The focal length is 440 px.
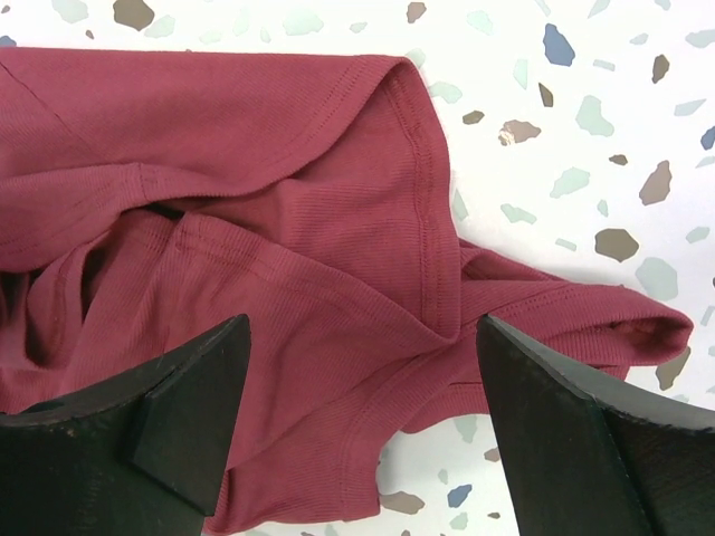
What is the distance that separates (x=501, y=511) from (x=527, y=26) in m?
0.246

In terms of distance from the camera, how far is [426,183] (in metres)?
0.210

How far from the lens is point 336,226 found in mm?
199

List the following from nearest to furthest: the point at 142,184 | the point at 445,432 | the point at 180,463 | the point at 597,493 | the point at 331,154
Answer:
1. the point at 597,493
2. the point at 180,463
3. the point at 142,184
4. the point at 331,154
5. the point at 445,432

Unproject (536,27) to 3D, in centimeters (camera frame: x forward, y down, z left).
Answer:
(20.8, -11.8, -8.2)

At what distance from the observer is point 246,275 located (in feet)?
0.631

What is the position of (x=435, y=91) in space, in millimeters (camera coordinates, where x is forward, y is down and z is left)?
(214, -90, -34)

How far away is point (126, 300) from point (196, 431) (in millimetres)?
122

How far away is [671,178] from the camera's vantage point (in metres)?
0.211

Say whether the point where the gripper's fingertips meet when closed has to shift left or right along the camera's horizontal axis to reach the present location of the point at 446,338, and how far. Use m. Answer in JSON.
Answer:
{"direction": "right", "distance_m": 0.036}

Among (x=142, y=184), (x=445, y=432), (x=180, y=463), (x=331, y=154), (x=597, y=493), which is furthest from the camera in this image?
(x=445, y=432)

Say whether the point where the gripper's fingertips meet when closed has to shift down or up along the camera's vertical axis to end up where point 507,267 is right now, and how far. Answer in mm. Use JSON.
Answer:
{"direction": "up", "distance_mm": 21}

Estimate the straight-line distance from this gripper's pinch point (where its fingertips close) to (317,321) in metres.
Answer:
0.048

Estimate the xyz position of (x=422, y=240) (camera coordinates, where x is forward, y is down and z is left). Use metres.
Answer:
(0.202, -0.016, -0.026)

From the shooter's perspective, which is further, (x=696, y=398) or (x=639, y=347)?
(x=696, y=398)

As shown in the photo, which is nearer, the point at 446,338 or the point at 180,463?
the point at 180,463

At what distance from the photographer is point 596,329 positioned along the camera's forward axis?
0.194 meters

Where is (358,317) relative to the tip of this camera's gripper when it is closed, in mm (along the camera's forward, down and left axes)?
(42, 1, 2)

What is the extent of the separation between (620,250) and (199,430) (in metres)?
0.206

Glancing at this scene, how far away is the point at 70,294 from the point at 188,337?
0.183ft

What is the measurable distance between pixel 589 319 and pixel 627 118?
0.101 m

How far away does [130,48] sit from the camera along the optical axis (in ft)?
0.722

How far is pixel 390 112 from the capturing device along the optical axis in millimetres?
212

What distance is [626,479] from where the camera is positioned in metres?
0.063

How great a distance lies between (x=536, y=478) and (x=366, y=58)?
0.182m

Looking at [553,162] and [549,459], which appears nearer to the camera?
[549,459]

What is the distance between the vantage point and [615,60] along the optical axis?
0.207 metres
